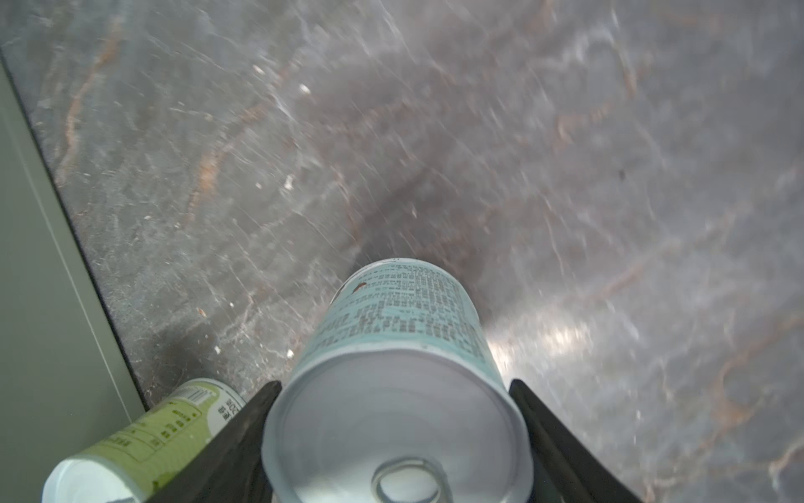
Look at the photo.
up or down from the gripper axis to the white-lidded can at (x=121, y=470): Down.
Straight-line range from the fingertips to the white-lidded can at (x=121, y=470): 132 millimeters.
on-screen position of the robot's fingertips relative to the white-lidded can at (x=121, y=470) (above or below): Above.
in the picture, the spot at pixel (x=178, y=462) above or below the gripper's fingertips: Below.
